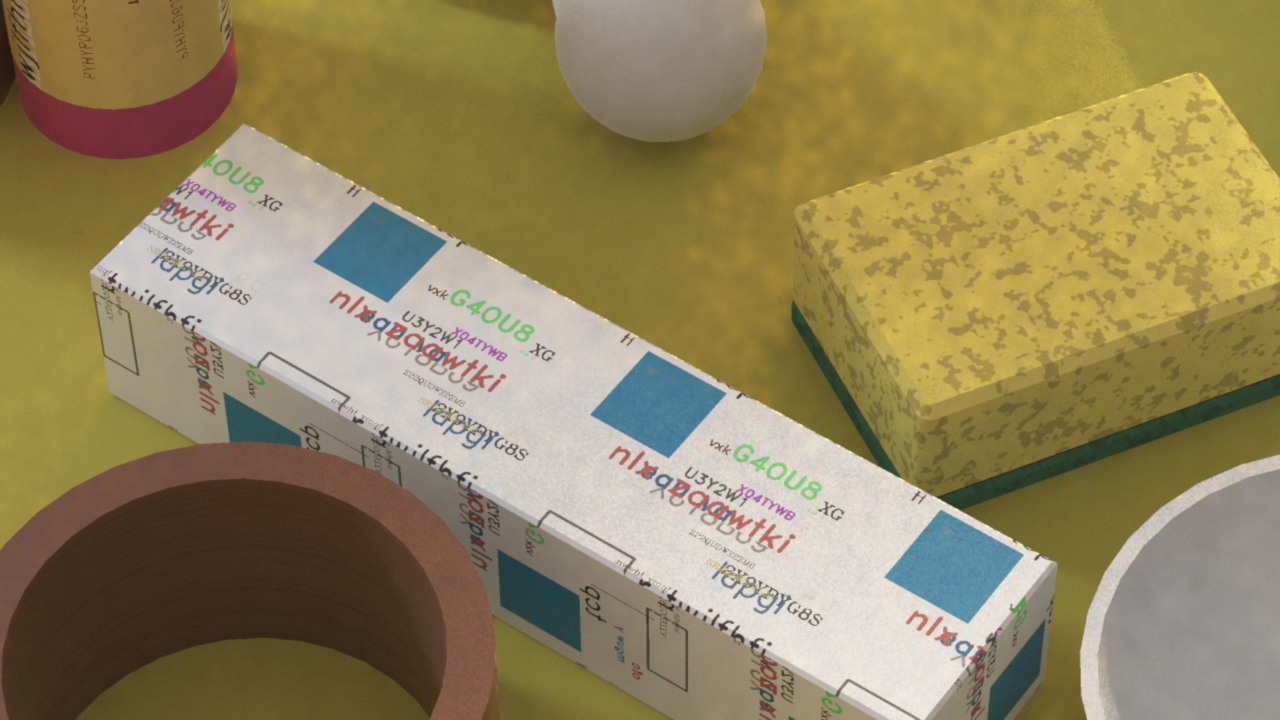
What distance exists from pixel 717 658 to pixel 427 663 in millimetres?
53

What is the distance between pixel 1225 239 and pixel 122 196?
22.1 cm

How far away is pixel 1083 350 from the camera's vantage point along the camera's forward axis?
0.79 meters

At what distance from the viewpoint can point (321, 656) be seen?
2.592ft

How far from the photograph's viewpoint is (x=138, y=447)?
822 millimetres

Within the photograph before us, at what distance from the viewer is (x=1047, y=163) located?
32.30 inches

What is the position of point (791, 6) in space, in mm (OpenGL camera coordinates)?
(32, 74, -895)

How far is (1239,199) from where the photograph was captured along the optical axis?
0.81 meters

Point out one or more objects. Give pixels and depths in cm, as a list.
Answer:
- sponge (1048,292): 80.0 cm

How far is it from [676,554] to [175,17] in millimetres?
165

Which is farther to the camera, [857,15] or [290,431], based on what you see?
[857,15]

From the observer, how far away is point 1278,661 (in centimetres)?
78.2

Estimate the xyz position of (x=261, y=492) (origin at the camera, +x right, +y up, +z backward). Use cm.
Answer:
(-6.7, -2.3, -75.8)

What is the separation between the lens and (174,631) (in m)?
0.79

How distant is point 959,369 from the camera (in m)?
0.79

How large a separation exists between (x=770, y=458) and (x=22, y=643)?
137 mm

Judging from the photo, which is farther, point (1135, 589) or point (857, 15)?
point (857, 15)
